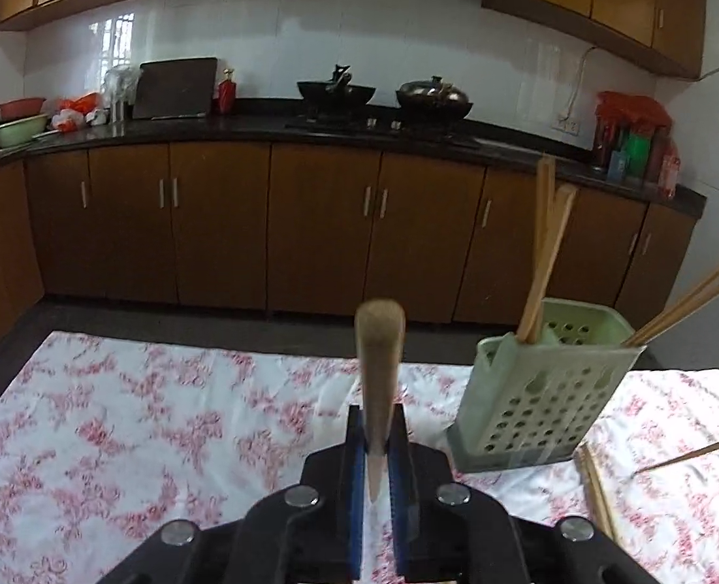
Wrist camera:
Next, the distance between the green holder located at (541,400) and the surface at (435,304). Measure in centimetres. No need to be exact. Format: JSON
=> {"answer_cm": 133}
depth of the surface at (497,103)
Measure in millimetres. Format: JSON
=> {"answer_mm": 1738}
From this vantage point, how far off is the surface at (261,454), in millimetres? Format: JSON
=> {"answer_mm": 310}
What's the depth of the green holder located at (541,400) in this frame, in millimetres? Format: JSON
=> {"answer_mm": 277}
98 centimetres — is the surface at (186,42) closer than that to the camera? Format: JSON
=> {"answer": false}
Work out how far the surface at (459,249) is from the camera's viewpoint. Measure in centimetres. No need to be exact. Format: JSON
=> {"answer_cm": 148}
